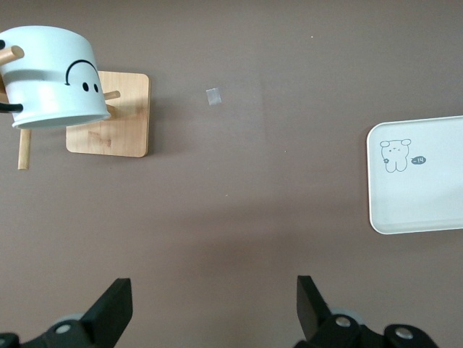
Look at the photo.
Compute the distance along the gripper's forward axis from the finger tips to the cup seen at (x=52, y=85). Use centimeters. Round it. Approx. 12 cm.
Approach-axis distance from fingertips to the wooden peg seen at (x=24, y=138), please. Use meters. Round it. Approx. 0.17 m.
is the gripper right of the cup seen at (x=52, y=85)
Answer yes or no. Yes.
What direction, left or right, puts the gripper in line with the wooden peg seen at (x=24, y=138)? Left.
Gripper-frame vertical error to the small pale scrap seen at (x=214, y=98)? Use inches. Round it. 7 in up.
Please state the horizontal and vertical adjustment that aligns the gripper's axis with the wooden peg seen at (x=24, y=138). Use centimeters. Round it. 23 cm to the left, 9 cm up.
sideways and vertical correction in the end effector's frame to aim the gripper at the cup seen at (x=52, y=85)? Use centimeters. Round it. 17 cm to the left, 14 cm up.
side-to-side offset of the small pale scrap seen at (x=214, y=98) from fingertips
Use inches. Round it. 1 in to the left.
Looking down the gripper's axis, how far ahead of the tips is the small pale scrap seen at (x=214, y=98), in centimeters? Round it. Approx. 40 cm.
